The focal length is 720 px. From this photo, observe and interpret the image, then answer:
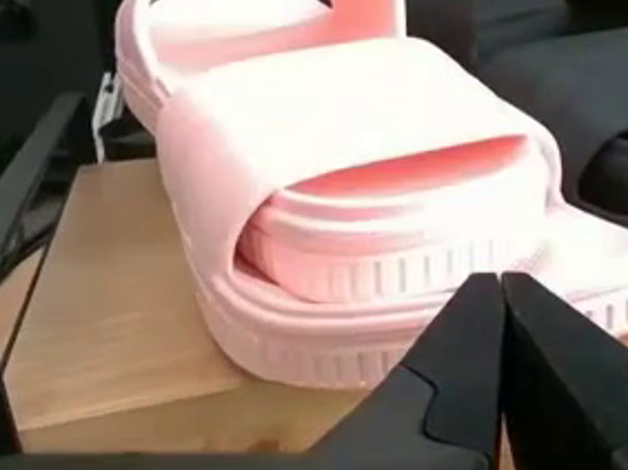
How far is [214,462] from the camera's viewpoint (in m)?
0.038

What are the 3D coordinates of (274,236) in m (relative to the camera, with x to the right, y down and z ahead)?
(-0.008, 0.000, 0.171)

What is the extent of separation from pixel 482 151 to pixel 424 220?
29mm

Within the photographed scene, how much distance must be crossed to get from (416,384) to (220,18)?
9.22 inches

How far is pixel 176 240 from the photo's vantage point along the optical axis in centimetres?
26.2

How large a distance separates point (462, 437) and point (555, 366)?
0.018m

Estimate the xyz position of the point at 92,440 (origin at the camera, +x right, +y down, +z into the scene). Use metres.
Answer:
(-0.047, 0.044, 0.172)

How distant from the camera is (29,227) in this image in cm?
24.0

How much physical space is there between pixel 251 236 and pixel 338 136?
0.032m

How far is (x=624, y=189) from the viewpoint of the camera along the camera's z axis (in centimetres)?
19.2

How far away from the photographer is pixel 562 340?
79 millimetres

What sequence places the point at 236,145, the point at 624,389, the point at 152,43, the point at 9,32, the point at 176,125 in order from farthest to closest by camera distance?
the point at 9,32, the point at 152,43, the point at 176,125, the point at 236,145, the point at 624,389

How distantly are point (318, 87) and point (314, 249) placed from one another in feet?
0.187

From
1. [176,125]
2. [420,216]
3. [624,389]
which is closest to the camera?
[624,389]

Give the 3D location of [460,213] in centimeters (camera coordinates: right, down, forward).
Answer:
(3.4, -0.5, 16.6)

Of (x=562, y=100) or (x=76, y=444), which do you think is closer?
(x=76, y=444)

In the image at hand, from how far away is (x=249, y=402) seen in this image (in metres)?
0.178

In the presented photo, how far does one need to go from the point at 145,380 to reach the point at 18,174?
0.261 feet

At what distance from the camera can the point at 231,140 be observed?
0.617 feet

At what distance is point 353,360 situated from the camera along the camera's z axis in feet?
0.539

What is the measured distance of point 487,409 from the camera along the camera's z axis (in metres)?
0.065

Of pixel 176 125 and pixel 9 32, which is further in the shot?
pixel 9 32

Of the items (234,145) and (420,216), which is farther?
(234,145)
